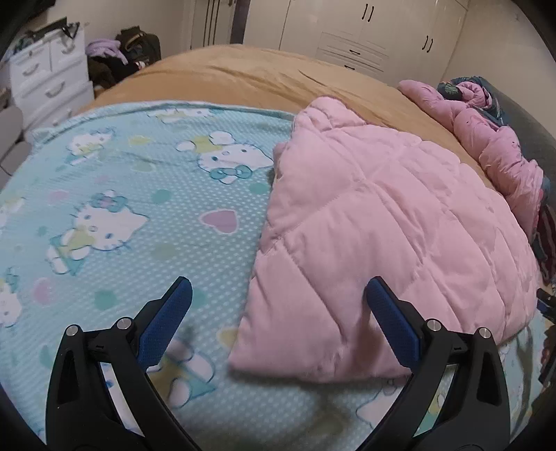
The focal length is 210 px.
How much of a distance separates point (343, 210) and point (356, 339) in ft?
0.258

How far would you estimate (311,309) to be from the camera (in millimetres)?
104

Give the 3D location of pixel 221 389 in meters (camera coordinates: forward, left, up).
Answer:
(0.109, 0.039, -0.116)

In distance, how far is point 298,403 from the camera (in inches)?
4.44

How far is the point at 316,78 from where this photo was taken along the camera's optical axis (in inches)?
26.72

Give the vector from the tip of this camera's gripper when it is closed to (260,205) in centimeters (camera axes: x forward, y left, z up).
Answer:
(9.2, 1.8, 5.0)

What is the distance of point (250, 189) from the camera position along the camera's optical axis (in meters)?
0.234

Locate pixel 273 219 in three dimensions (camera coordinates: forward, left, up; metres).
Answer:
(0.130, 0.003, 0.001)

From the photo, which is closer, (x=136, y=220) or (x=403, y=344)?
(x=403, y=344)

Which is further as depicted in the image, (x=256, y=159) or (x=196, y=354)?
(x=256, y=159)

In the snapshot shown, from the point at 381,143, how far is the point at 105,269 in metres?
0.286

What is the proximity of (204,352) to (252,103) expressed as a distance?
416 millimetres

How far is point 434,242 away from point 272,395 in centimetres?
16.1

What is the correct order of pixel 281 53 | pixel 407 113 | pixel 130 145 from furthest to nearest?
pixel 281 53 → pixel 407 113 → pixel 130 145

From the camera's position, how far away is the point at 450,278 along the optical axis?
113 mm

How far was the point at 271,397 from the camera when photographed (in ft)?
0.371

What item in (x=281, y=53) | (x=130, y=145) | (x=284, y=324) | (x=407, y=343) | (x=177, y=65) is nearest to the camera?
(x=407, y=343)

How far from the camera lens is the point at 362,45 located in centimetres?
157.7

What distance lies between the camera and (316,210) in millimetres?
131

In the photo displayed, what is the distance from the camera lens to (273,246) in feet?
0.404

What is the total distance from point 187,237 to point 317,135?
5.89 inches

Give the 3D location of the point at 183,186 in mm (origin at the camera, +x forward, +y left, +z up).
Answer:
(216, 103, 37)

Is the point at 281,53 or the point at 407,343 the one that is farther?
the point at 281,53

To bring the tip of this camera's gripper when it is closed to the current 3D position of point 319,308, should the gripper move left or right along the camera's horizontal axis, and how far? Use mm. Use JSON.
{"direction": "right", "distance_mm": 22}

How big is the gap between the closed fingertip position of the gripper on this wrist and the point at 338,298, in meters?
0.041

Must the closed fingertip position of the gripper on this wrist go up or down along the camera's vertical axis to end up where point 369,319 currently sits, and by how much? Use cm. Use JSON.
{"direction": "down", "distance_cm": 2.1}

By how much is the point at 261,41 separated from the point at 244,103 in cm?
208.7
